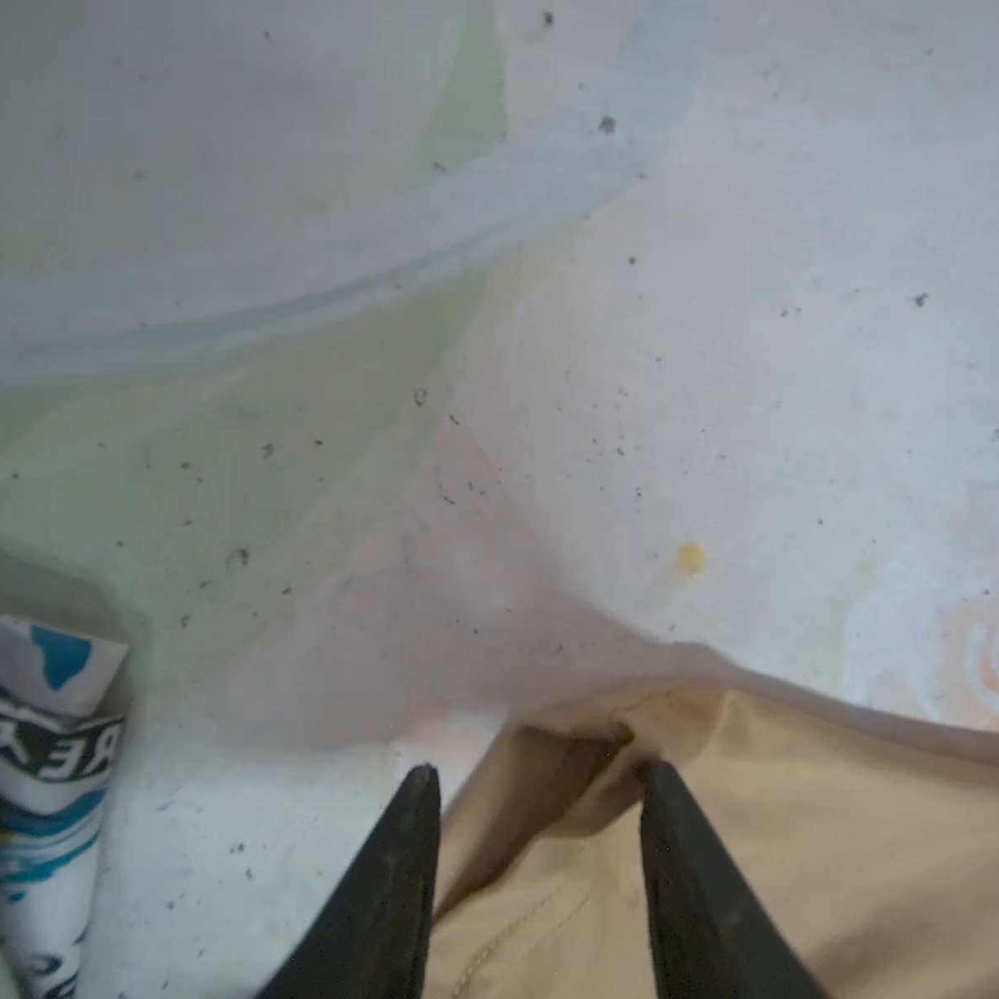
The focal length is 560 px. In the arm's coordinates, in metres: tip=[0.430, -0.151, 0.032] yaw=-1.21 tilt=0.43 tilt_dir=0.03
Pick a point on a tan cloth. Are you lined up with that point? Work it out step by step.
Tan cloth: pixel (938, 876)
Spot straight below the gripper: (526, 751)
Offset right in the image: about 0.094 m
Offset up in the image: about -0.035 m
Image right, in the arm's axes = (cos(yaw), sin(yaw)) = (cos(-1.21), sin(-1.21)) = (0.353, -0.936)
Image up, in the arm's axes = (-sin(yaw), cos(yaw)) = (0.936, 0.353)
Move = offset right * image right + offset up * image up = 0.094 * (0.353, -0.936) + (-0.035) * (0.936, 0.353) = (0.000, -0.100) m
Goal = tip + move = (0.430, -0.151) + (0.000, -0.100) = (0.430, -0.251) m
Length of the move = sqrt(0.000^2 + (-0.100)^2) = 0.100 m
Lined up (within 0.02 m)? 0.100 >= 0.02, so no
